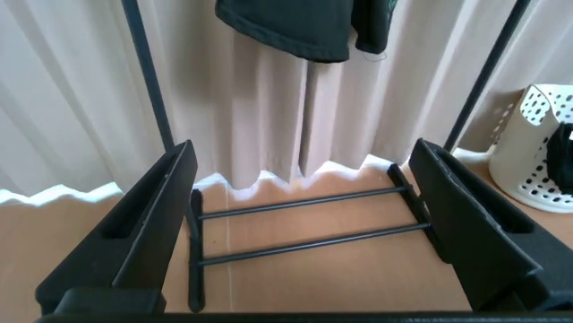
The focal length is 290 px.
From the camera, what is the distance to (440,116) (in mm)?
1109

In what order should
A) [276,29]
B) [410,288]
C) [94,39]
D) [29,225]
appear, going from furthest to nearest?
[29,225] > [410,288] > [94,39] > [276,29]

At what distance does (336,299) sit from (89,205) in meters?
0.924

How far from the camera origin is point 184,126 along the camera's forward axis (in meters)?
0.924

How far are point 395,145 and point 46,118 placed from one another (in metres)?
1.166

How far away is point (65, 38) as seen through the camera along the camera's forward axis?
0.709 meters

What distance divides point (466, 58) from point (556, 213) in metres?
0.660

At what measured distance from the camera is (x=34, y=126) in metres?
0.866

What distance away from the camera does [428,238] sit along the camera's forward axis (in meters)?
0.964

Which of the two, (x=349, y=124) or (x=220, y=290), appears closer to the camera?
(x=220, y=290)

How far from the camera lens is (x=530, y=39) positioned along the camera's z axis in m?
0.929

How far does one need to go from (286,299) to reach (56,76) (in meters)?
0.862

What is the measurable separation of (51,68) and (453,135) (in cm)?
109.8

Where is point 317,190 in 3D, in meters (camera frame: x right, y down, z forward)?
(0.126, 0.109, 1.115)

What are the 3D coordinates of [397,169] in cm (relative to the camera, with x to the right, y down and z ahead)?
(45.4, 2.9, 116.9)

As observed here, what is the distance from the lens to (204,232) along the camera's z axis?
3.188 feet

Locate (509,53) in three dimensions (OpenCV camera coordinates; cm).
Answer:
(73.4, -35.3, 94.4)

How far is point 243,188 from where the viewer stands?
1078 millimetres

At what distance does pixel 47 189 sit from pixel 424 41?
1367 mm

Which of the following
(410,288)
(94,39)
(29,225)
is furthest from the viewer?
(29,225)

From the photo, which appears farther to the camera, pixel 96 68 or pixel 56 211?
pixel 56 211

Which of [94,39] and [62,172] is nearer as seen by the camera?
[94,39]

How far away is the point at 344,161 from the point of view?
1.144m
